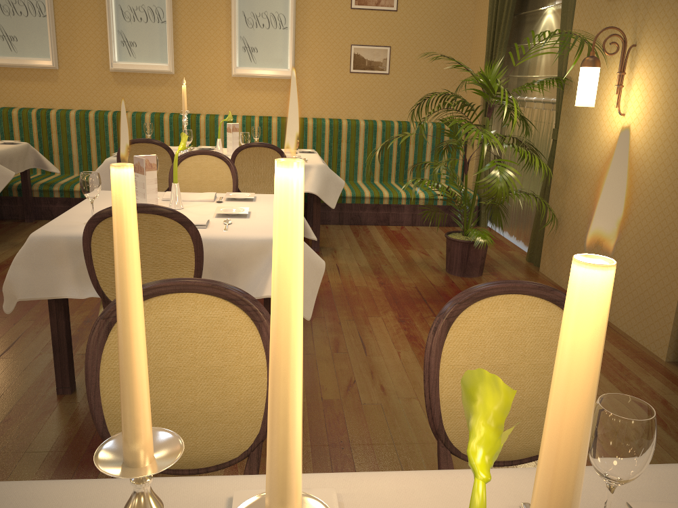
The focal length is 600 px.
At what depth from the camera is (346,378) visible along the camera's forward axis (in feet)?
9.70

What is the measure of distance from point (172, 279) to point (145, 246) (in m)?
0.94

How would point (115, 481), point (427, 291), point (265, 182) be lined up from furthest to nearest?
point (265, 182)
point (427, 291)
point (115, 481)

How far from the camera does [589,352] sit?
9.2 inches

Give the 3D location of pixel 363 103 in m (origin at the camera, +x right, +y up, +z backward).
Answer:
(0.27, 1.67, -6.67)

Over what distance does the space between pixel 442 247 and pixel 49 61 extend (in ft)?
14.5

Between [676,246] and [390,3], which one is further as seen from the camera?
[390,3]

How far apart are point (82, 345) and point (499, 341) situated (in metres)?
2.50

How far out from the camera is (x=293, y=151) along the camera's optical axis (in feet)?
1.05

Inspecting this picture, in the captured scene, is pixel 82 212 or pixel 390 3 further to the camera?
pixel 390 3

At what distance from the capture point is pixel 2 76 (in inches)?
245

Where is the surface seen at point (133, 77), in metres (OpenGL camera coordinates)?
(-2.18, 1.87, -6.35)

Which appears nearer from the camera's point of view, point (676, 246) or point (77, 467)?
point (77, 467)

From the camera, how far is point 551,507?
251mm

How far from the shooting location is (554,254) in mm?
4614

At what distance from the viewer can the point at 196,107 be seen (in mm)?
6499

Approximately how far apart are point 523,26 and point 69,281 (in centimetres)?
498

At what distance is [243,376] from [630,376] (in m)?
2.47

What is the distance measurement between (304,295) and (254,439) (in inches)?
48.4

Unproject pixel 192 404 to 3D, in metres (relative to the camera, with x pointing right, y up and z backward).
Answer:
(-0.33, -0.34, -1.36)

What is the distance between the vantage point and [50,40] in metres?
6.10

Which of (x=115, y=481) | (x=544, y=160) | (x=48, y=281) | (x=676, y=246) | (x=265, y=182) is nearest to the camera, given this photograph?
(x=115, y=481)

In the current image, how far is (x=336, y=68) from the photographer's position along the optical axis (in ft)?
21.4
